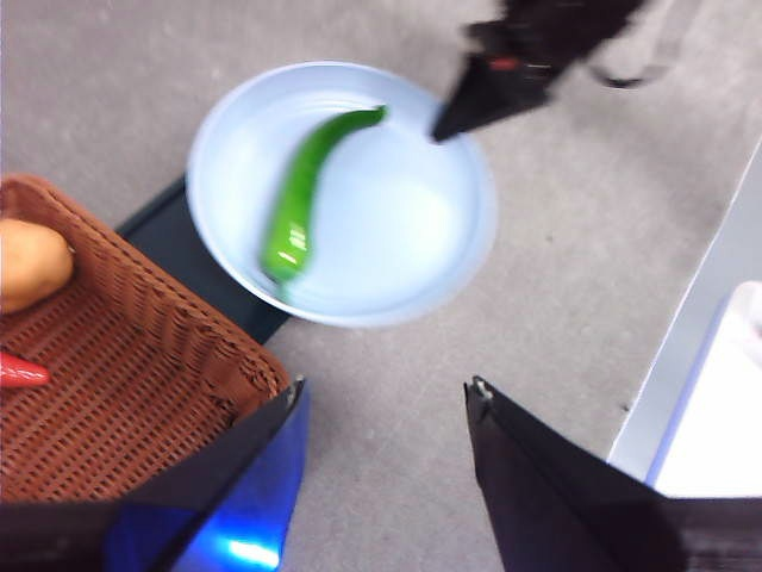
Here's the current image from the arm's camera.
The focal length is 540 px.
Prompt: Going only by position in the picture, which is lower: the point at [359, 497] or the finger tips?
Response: The point at [359, 497] is lower in the picture.

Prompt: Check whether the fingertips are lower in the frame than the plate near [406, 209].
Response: Yes.

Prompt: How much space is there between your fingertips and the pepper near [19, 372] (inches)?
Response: The pepper near [19, 372] is 13.8 in away.

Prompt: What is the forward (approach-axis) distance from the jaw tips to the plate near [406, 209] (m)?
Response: About 0.344 m.

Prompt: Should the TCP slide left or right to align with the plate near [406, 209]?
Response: Going by the photo, right.

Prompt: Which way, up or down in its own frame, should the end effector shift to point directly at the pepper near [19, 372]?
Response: Move the gripper down.

